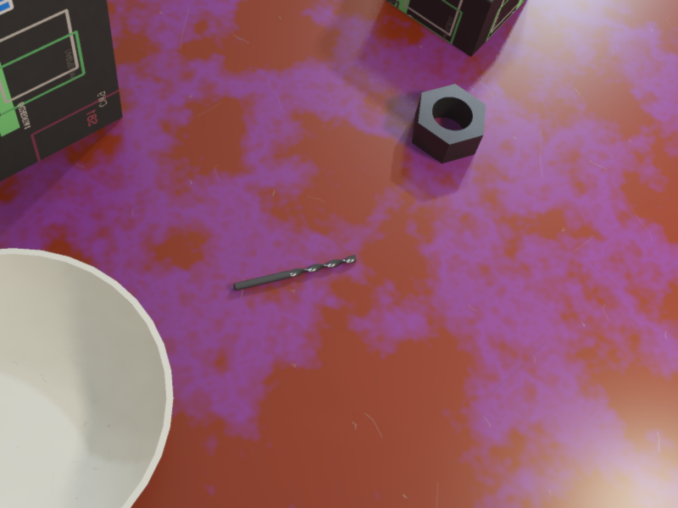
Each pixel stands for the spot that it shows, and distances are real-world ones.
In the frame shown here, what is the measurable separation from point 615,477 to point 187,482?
8.41 inches

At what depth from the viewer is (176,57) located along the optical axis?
55.9 centimetres

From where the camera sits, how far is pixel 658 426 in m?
0.48

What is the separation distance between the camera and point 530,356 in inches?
19.48

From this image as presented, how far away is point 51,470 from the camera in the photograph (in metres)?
0.43

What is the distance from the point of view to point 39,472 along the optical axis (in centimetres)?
43.1

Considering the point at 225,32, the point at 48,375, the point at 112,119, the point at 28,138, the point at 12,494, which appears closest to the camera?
the point at 12,494

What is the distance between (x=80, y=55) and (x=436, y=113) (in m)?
0.21

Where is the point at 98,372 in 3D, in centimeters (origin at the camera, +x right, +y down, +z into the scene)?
(-11.8, 5.8, 45.5)

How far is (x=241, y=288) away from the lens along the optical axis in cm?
48.9

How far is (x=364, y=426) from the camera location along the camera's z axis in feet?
1.53

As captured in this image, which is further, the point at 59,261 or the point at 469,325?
the point at 469,325

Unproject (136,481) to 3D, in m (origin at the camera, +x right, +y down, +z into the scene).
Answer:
(-0.089, 0.101, 0.410)

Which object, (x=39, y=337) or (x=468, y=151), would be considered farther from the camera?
(x=468, y=151)

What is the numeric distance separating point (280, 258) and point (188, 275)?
5.0cm

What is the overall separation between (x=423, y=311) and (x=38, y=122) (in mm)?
227

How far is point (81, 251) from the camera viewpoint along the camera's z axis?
49.1 centimetres
